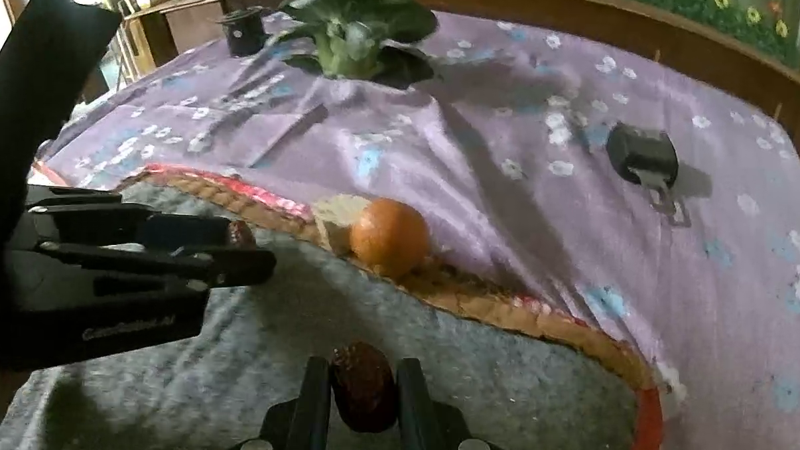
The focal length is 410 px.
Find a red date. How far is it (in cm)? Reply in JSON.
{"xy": [364, 384], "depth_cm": 11.3}
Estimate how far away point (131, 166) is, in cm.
33.1
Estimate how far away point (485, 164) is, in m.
0.258
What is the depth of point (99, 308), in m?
0.097
